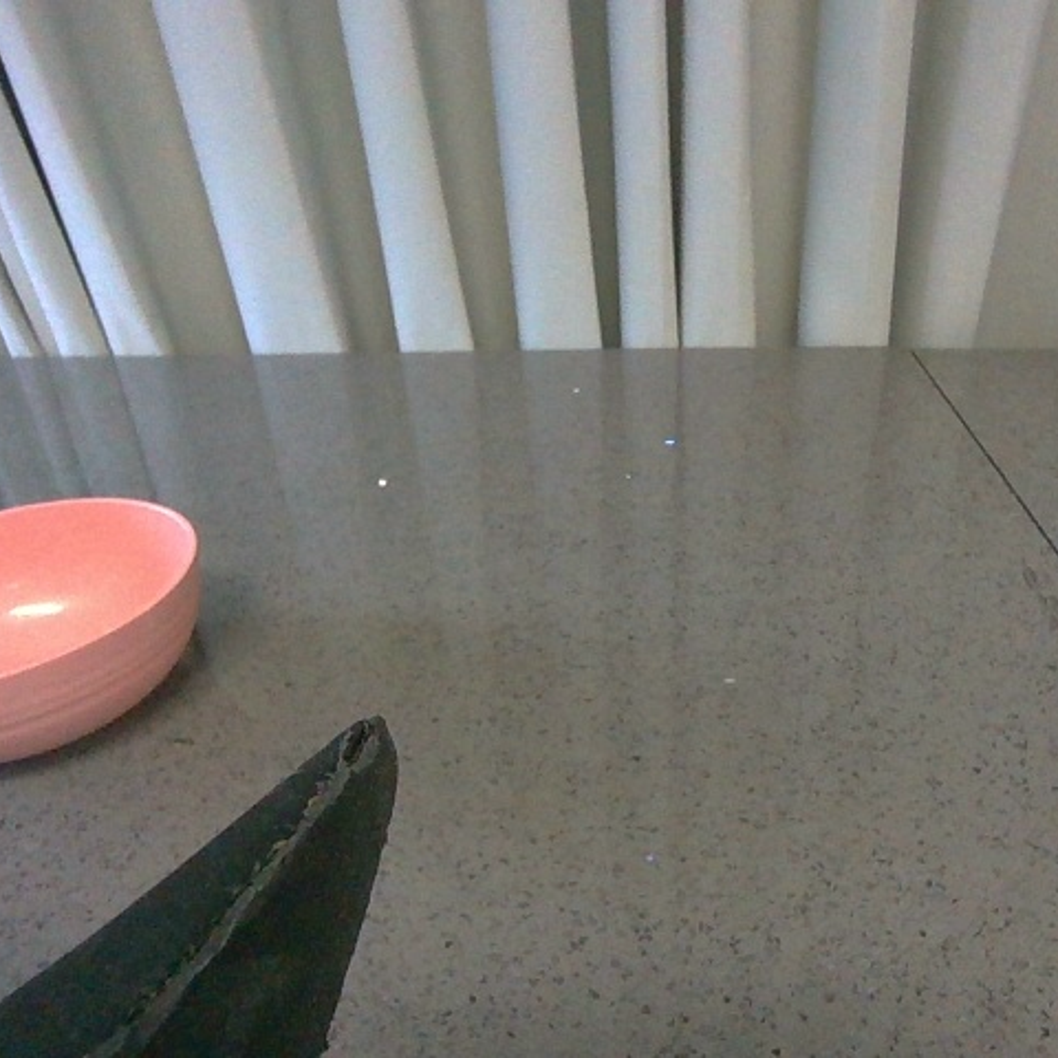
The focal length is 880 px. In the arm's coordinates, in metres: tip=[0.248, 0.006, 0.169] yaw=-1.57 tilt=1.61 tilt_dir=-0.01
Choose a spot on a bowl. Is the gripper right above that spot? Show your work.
Bowl: at (54, 618)
Going straight down, the gripper lands: below the image
Error right in the image ≈ -0.274 m
Error up in the image ≈ 0.243 m
Image right, in the arm's axes = (cos(yaw), sin(yaw)) = (cos(-1.57), sin(-1.57)) = (0.001, -1.000)
Image up, in the arm's axes = (-sin(yaw), cos(yaw)) = (1.000, 0.001)
Move = error right · image right + error up · image up = -0.274 · (0.001, -1.000) + 0.243 · (1.000, 0.001) = (0.243, 0.274) m
New position = tip + move = (0.248, 0.006) + (0.243, 0.274) = (0.491, 0.280) m
Length of the move = √(0.243² + 0.274²) = 0.366 m
Lined up (within 0.02 m)? 0.366 ≥ 0.02, so no
